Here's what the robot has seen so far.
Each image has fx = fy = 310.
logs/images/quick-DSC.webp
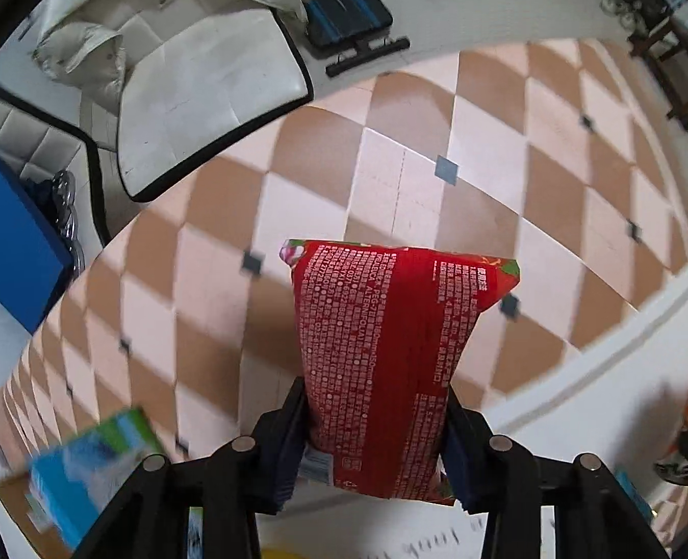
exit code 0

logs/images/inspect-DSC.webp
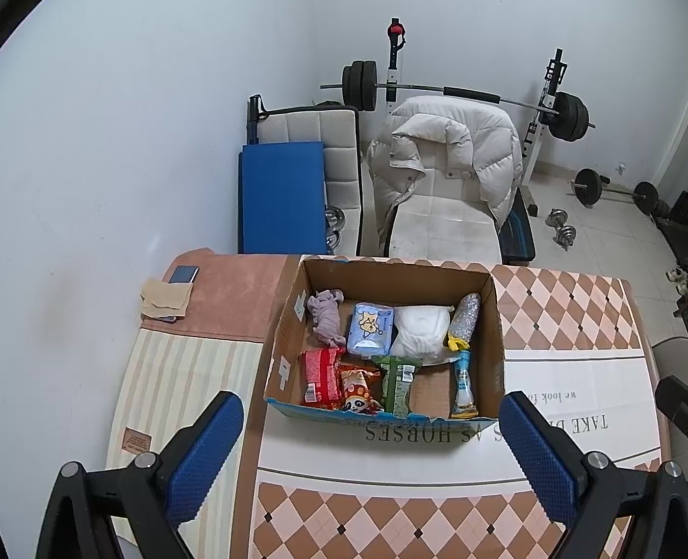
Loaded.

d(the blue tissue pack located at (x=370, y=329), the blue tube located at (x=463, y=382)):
181 millimetres
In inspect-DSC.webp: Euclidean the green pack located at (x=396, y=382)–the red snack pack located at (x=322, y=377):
117 millimetres
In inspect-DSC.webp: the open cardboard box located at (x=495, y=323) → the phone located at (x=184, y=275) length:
675 millimetres
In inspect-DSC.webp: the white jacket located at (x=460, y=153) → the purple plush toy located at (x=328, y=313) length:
884 millimetres
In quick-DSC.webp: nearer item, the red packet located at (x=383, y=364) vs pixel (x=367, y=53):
the red packet located at (x=383, y=364)
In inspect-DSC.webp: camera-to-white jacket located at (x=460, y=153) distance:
1068 millimetres
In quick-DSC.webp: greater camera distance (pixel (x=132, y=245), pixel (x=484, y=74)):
pixel (x=132, y=245)
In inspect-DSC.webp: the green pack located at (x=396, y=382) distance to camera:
452 millimetres
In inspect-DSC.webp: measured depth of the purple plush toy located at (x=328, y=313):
545 millimetres
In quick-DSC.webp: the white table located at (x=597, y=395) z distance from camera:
150 millimetres
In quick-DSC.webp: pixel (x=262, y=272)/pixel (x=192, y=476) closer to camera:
pixel (x=192, y=476)
